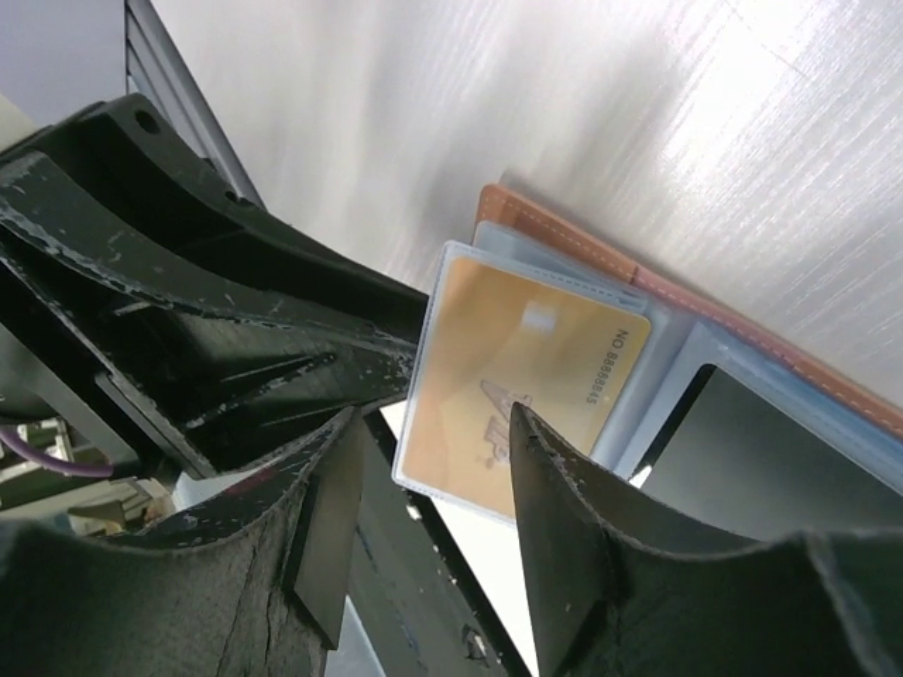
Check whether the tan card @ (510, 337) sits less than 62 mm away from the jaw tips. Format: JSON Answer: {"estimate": true}
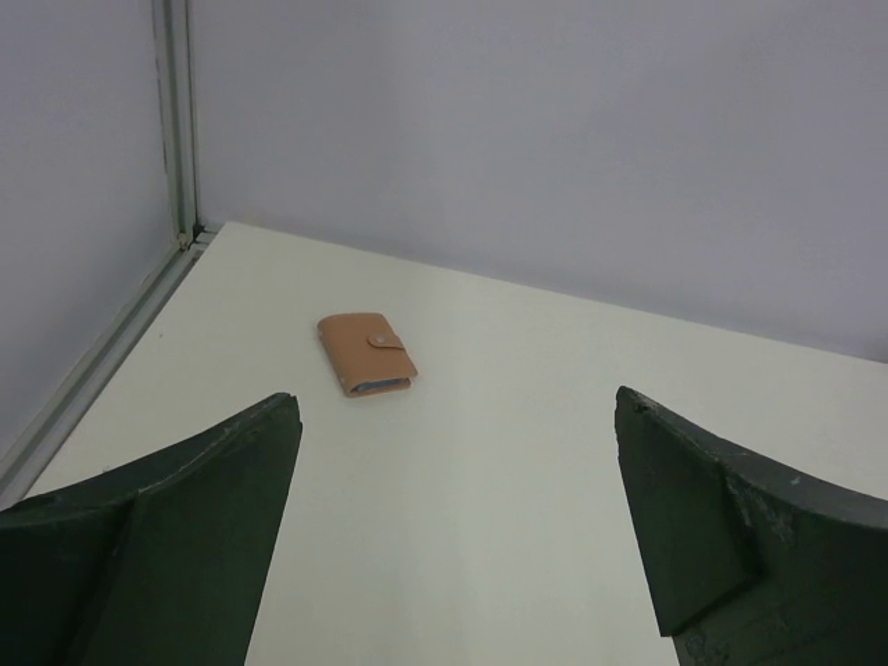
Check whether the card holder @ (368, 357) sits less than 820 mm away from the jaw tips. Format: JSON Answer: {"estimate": true}
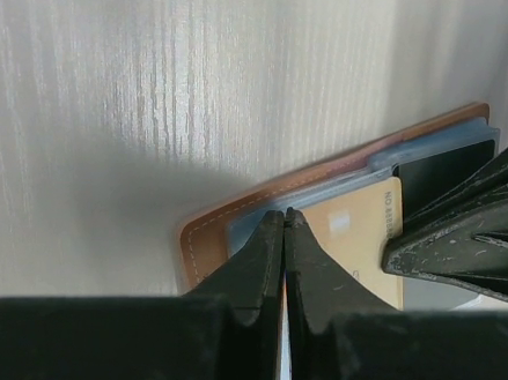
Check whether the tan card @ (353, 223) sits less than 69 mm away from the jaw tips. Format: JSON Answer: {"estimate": true}
